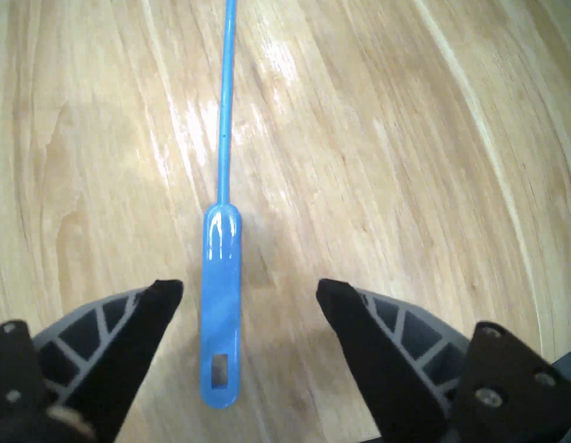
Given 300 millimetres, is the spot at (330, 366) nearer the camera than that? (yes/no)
Yes
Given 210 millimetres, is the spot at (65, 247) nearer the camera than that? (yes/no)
Yes
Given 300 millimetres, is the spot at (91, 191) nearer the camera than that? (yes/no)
Yes
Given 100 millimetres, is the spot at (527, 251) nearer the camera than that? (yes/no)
No
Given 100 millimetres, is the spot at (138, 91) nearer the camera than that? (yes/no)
No
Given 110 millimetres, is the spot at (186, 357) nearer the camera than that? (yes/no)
No
